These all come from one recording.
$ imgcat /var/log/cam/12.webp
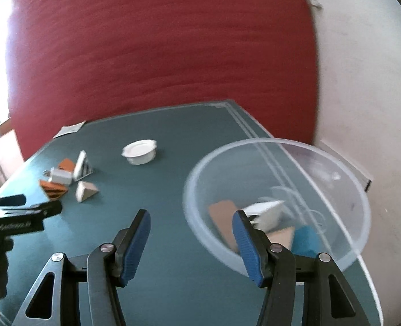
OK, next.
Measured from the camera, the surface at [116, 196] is 0.243 metres away.
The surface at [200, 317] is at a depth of 0.104 metres.
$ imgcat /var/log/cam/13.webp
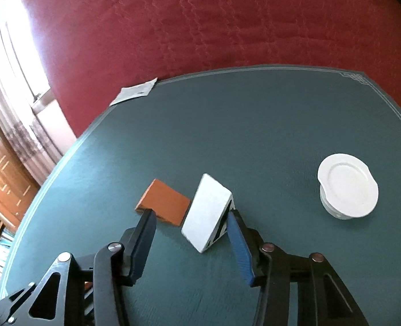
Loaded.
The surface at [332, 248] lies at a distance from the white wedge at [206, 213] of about 0.110 metres.
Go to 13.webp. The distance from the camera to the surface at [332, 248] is 0.100 metres.
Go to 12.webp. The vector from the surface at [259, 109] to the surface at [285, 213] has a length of 0.640 metres.
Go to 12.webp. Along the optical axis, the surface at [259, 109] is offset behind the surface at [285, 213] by 0.545 metres.
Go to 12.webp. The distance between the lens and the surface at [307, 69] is 0.647 metres.
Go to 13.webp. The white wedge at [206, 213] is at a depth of 0.130 metres.
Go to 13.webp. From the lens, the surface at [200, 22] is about 0.377 metres away.
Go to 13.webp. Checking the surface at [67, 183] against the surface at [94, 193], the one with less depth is the surface at [94, 193].
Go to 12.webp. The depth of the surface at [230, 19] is 0.532 metres.
